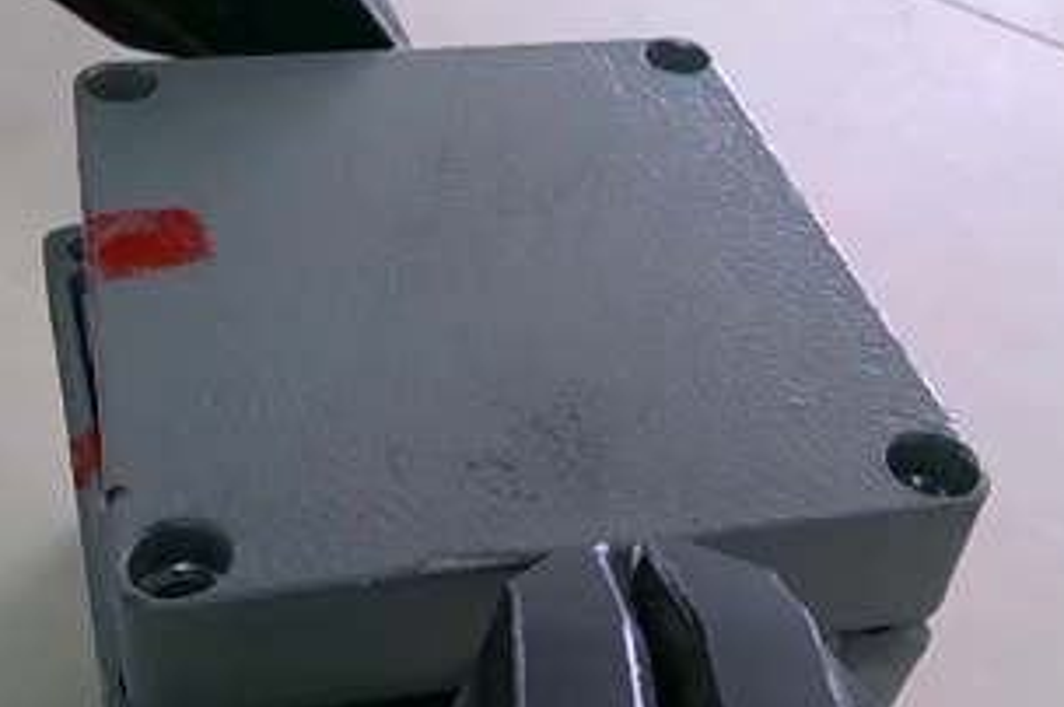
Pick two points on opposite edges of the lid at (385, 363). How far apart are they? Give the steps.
Real span ≈ 7.1 cm
Endpoints: (91, 405), (864, 295)
Span in the image = √((864 - 91)² + (405 - 295)²) = 781 px
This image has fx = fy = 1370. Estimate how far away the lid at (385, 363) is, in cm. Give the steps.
Depth = focal length × real span / span in the image = 1370 × 7.1 / 781 = 12.5 cm
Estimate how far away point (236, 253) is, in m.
0.12
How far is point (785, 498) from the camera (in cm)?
10.9
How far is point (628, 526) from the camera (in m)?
0.10
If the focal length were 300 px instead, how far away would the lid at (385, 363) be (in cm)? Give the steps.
Depth = focal length × real span / span in the image = 300 × 7.1 / 781 = 2.7 cm
